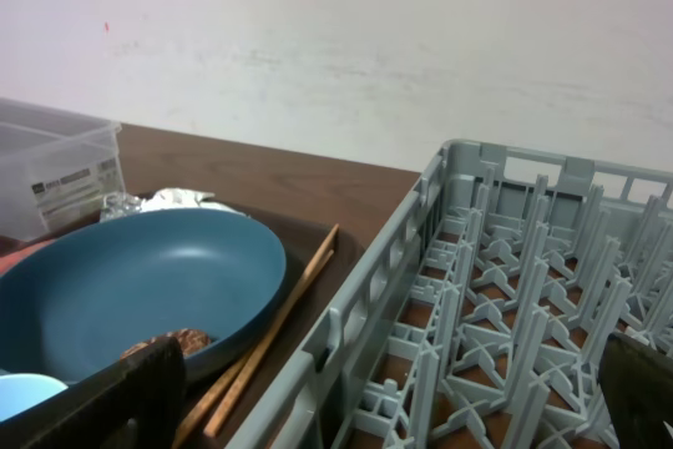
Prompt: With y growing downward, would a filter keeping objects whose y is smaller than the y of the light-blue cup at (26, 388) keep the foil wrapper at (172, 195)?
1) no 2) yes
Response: 2) yes

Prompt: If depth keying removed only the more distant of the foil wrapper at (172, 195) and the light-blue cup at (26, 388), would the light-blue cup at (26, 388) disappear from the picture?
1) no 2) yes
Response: 1) no

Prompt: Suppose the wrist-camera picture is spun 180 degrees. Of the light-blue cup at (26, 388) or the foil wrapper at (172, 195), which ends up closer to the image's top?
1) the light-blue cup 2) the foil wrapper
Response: 1) the light-blue cup

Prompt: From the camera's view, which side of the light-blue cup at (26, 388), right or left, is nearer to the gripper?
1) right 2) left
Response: 1) right

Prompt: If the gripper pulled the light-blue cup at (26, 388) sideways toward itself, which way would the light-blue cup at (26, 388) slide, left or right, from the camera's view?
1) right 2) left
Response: 1) right

